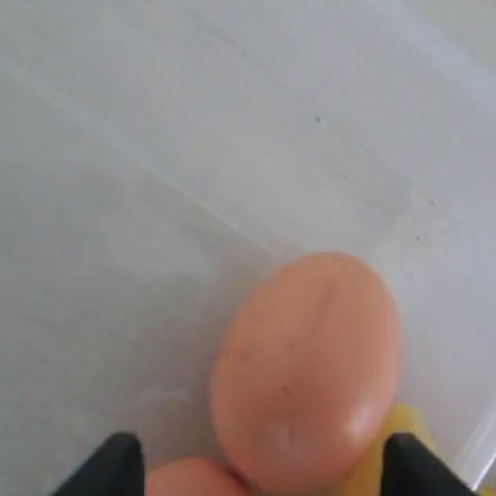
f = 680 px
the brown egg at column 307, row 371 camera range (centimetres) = 14.3
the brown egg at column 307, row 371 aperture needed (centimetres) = 4.0
